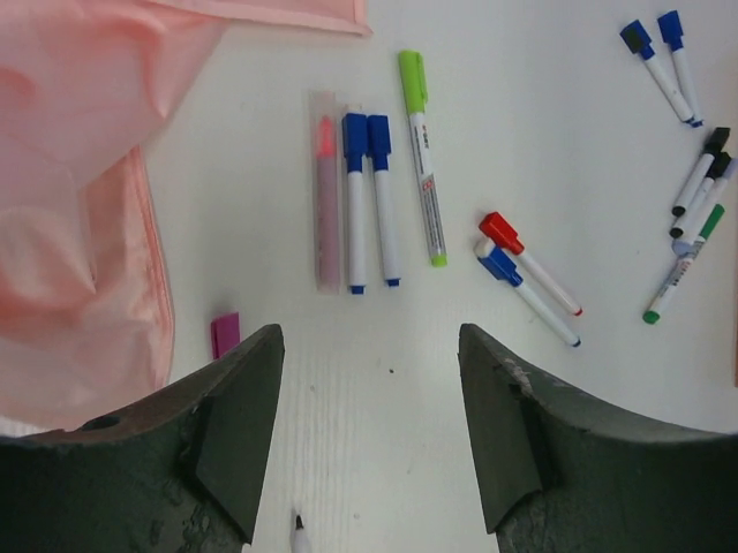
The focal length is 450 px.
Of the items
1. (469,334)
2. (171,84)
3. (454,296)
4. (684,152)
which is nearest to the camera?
(469,334)

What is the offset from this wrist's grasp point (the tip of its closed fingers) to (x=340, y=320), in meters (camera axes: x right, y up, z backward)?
(-0.018, -0.008, -0.117)

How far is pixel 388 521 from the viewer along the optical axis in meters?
0.270

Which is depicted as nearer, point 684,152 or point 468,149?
point 468,149

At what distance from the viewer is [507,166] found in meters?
0.323

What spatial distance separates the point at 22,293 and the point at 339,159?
0.171 metres

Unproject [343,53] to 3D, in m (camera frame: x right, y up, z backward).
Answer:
(-0.020, 0.138, -0.277)

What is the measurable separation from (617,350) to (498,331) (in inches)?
4.64

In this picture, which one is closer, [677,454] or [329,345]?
[677,454]

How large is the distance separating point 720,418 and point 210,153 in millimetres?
472

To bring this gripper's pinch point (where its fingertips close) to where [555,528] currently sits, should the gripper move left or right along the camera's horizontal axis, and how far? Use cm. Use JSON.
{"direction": "right", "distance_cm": 3.2}

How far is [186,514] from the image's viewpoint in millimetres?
73

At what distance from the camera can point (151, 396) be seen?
89 mm

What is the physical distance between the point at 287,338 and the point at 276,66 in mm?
157

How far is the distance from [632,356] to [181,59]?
38.0 cm

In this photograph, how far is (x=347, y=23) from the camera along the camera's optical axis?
272mm

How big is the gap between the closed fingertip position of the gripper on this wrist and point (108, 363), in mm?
123

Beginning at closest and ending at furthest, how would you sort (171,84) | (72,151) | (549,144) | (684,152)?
(72,151) < (171,84) < (549,144) < (684,152)

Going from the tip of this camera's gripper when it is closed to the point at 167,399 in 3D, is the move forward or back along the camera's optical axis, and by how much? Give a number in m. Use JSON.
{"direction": "back", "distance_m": 0.062}

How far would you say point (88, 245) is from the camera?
0.213 meters

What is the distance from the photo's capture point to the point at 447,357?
0.293m

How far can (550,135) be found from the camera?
341 mm

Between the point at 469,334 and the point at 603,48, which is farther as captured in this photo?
the point at 603,48

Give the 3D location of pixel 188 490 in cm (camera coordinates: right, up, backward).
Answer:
(-3.1, -3.5, -7.3)

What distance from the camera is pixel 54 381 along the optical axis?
165mm

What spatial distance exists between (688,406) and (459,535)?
0.243 m

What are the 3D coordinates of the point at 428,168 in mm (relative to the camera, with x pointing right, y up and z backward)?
(33, 68, -286)
